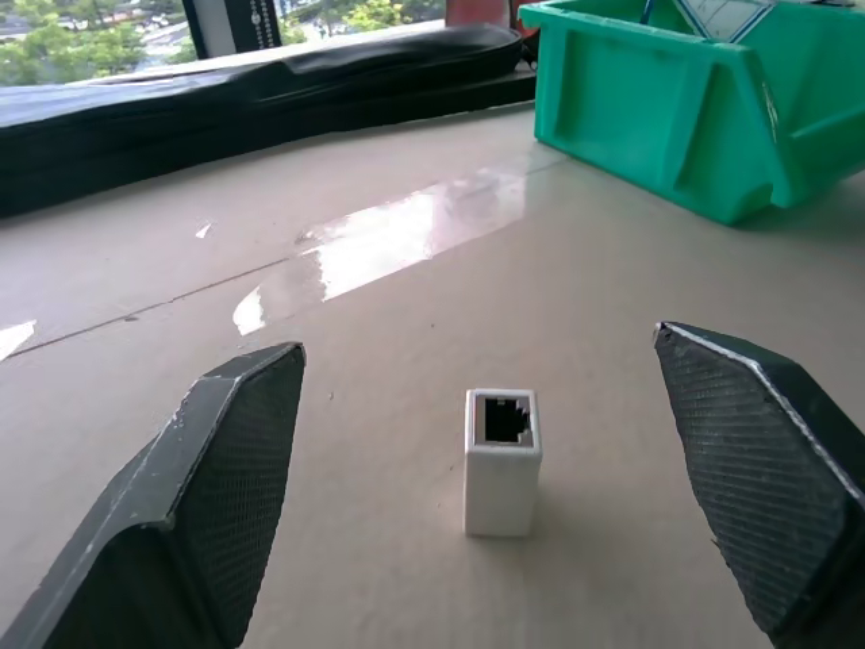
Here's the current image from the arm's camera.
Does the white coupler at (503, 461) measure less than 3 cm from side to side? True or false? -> true
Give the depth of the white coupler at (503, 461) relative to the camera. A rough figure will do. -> 12 cm
